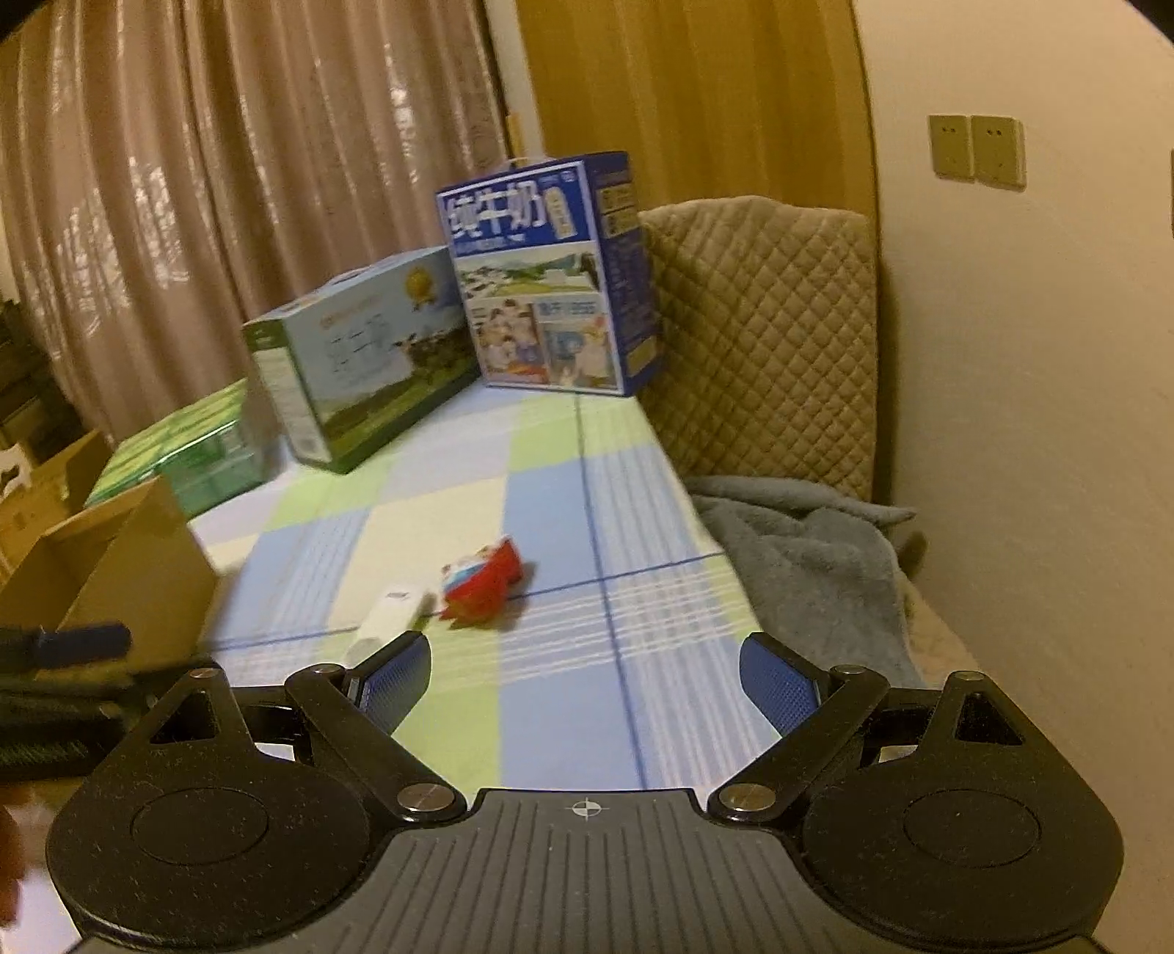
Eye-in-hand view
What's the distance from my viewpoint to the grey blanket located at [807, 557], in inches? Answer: 27 inches.
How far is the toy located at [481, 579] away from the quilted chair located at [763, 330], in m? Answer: Close to 0.56 meters.
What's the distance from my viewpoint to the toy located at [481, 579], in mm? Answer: Roughly 357 millimeters from the viewpoint.
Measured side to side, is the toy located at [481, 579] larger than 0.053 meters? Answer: Nope
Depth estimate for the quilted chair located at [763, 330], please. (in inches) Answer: The quilted chair located at [763, 330] sits about 28 inches away.
